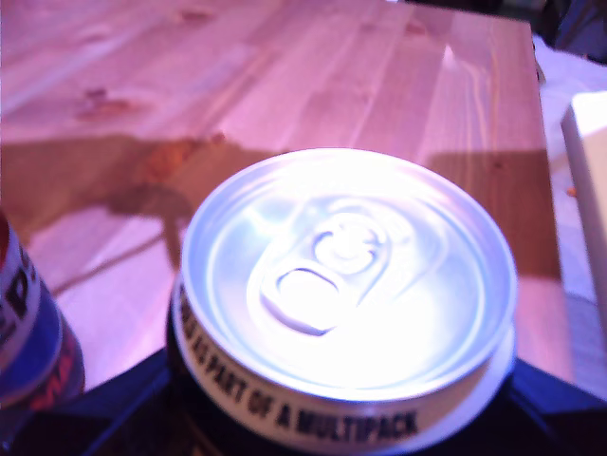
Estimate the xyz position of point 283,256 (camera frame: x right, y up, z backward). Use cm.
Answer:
(-0.6, -0.5, -9.1)

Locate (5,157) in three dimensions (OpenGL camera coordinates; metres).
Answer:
(-0.187, 0.047, -0.264)

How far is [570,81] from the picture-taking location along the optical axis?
7.071 feet

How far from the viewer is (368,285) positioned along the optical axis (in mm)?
86

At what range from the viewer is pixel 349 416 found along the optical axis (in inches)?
2.52

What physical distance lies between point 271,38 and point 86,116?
198 millimetres

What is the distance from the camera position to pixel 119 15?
436 mm

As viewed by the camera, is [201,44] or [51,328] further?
[201,44]

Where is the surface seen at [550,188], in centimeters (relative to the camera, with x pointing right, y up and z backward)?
(15.3, 2.9, -27.5)

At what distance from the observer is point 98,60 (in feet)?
1.19

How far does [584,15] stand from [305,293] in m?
3.04

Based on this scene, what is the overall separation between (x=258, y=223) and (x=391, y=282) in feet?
0.10

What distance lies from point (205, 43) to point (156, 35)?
0.158 feet

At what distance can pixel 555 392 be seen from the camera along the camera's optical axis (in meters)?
0.07

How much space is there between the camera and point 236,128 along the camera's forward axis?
11.93 inches

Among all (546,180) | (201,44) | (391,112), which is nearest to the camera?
(546,180)

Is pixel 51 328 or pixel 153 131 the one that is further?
pixel 153 131

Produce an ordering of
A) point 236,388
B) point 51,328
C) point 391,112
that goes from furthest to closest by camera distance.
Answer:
1. point 391,112
2. point 51,328
3. point 236,388

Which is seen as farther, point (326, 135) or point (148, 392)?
point (326, 135)

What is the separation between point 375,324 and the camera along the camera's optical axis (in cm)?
8.0

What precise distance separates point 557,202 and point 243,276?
0.819ft

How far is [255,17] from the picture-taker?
0.46 metres
